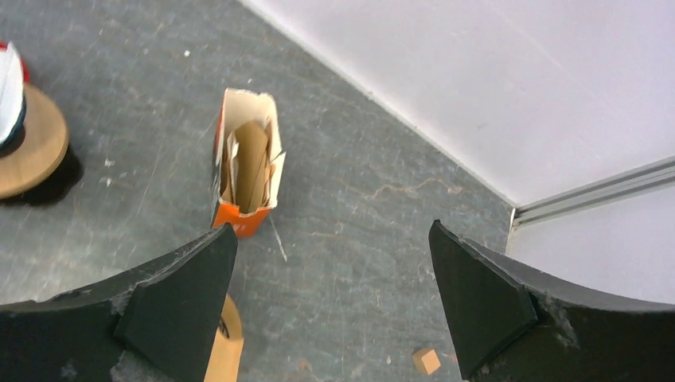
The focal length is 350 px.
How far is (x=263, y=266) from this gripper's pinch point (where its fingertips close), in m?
0.332

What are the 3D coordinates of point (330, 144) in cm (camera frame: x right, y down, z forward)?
(-0.8, -7.8, 56.1)

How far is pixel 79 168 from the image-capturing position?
410 mm

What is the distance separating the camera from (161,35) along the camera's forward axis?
0.508 meters

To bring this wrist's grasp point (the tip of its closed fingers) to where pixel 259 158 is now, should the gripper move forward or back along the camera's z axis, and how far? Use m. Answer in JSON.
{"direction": "forward", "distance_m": 0.256}

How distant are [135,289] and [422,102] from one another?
0.602 m

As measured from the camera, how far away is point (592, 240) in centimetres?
53.8

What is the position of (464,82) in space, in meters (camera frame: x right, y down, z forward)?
(0.206, -0.176, 0.549)

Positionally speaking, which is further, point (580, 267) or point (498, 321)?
point (580, 267)

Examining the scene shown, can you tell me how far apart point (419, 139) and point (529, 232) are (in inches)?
11.10

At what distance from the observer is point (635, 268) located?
45.8 cm

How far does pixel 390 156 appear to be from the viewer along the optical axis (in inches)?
23.66

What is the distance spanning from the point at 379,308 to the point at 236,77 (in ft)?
1.351

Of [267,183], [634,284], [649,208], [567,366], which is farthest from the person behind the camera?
[649,208]

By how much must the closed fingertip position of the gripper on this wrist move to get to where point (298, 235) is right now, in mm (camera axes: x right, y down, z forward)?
(-52, 44, 340)

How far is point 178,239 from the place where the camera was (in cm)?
42.7

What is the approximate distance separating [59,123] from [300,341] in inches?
14.13

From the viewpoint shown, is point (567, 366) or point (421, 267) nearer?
point (567, 366)

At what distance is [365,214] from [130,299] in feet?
1.569

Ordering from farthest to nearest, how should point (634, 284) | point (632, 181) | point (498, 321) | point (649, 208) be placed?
1. point (632, 181)
2. point (649, 208)
3. point (634, 284)
4. point (498, 321)

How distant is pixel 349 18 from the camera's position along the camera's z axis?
1.815 ft

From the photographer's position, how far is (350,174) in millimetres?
557

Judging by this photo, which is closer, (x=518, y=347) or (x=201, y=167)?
(x=518, y=347)

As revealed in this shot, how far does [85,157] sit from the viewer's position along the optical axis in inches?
16.40

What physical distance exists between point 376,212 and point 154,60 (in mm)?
400

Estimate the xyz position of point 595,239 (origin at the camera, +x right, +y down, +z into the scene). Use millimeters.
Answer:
(407, 75, 535)

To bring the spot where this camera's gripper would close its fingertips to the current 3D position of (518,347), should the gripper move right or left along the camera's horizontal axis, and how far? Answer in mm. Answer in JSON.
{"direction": "right", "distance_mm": 44}
